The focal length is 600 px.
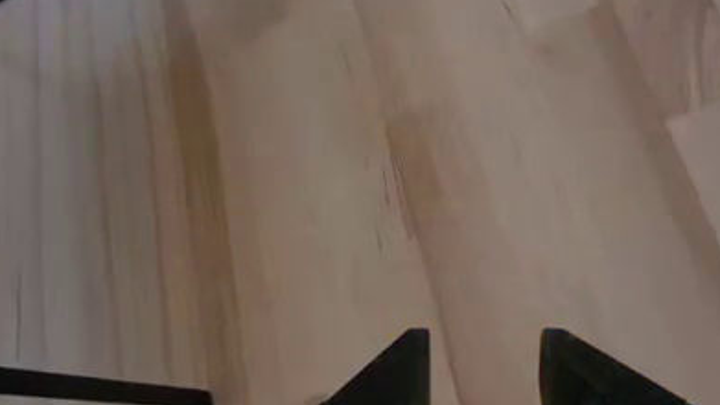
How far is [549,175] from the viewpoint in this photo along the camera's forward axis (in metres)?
0.301

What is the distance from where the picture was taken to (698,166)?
0.271m

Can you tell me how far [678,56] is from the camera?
29.4 cm

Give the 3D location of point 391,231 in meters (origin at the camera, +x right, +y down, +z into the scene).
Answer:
(0.018, 0.016, 0.329)

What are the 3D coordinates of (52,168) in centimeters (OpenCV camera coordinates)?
(-21.6, -2.3, 45.9)

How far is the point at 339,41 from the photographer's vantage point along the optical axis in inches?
15.34

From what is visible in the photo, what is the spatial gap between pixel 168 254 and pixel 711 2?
1.122 ft

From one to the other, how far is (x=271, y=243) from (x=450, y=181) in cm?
11.2

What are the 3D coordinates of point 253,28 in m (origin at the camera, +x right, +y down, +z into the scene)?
(-0.069, -0.115, 0.424)

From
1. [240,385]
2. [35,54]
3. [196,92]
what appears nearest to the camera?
[240,385]

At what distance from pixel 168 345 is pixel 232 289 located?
52mm

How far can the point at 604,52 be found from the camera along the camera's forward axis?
1.022ft

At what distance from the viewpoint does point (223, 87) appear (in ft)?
1.368

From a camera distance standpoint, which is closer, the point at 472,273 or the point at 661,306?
the point at 661,306

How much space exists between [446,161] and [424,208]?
30mm

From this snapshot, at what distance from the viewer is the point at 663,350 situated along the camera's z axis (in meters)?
0.250

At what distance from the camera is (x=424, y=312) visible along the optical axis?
305 mm

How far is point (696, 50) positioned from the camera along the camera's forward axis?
0.954 feet

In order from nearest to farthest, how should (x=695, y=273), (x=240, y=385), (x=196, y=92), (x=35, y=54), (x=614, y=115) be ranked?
(x=695, y=273) < (x=614, y=115) < (x=240, y=385) < (x=196, y=92) < (x=35, y=54)

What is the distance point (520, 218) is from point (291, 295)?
0.134m

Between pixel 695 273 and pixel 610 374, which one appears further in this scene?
pixel 695 273

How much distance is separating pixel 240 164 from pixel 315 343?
0.420 feet

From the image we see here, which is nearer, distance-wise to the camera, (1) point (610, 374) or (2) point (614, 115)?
(1) point (610, 374)
